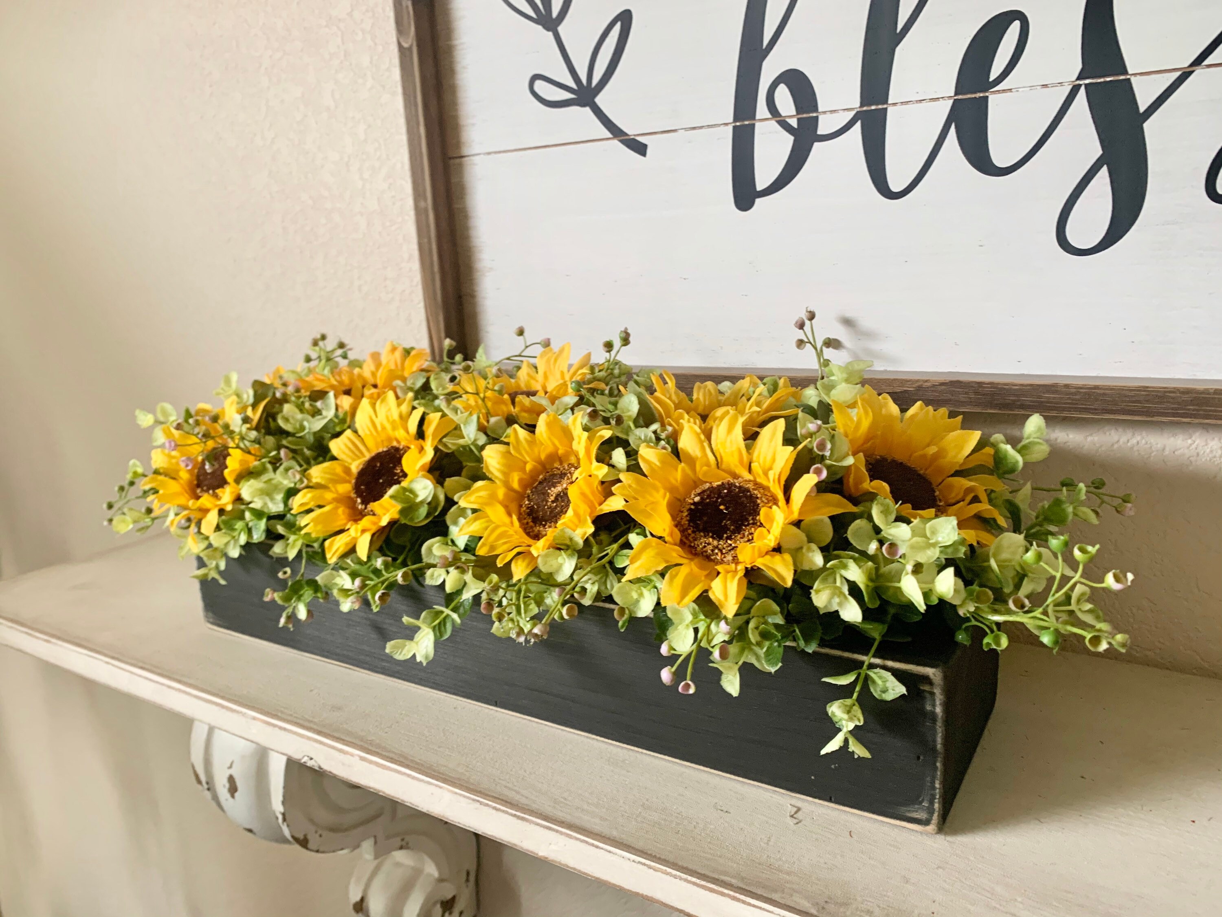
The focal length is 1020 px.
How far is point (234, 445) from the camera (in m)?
0.688
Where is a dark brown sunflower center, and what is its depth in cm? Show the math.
Position in the image: (722, 517)
Edges: (687, 545), (765, 487)
Size in pixels = sqrt((765 - 687)^2 + (545 - 487)^2) = 97 px
Real size: about 4.7 cm
Depth = focal length * real size / size in pixels = 1020 * 4.7 / 97 = 49.4 cm
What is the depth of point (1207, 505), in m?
0.610
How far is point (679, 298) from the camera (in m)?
0.735
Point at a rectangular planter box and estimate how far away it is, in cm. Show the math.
Position in the image: (664, 715)
Edges: (205, 605), (975, 746)
Size in pixels = sqrt((975 - 205)^2 + (746 - 605)^2) = 783 px
Real size: about 41.1 cm
Depth = focal length * real size / size in pixels = 1020 * 41.1 / 783 = 53.5 cm
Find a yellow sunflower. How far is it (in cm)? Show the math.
Position in the image: (717, 511)
Edges: (625, 572), (796, 452)
Size in pixels = sqrt((796 - 625)^2 + (572 - 452)^2) = 209 px
Real size: about 10.0 cm
Depth = focal length * real size / size in pixels = 1020 * 10.0 / 209 = 48.8 cm
